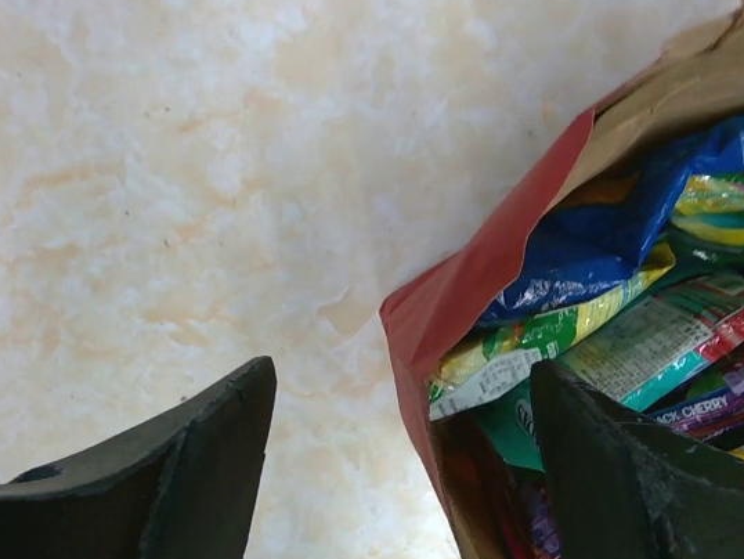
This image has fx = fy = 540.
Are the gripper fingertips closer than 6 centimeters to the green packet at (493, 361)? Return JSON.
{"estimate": false}
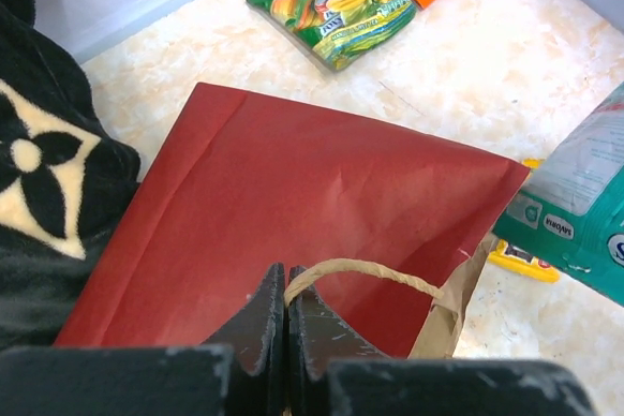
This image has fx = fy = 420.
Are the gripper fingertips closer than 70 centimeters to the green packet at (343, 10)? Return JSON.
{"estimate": true}
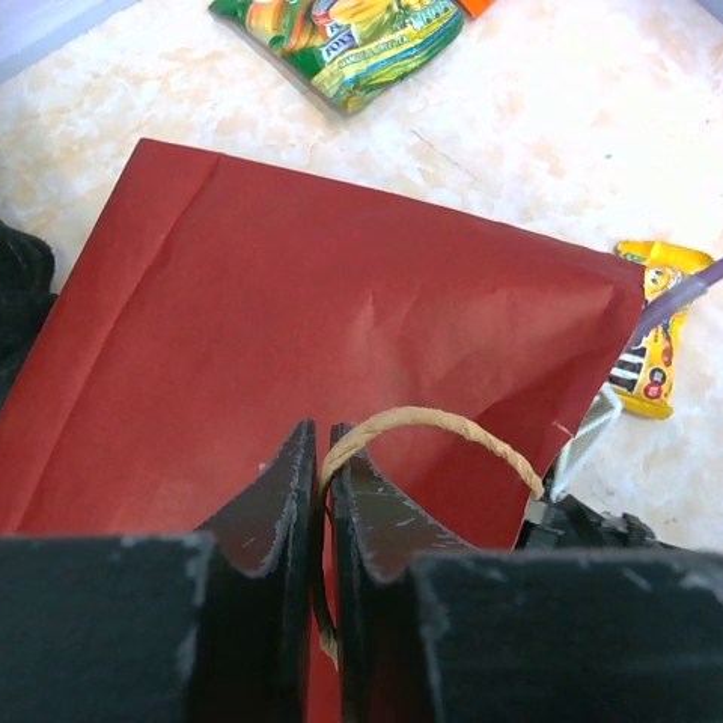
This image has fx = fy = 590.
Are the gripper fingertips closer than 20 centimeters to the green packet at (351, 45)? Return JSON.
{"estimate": false}
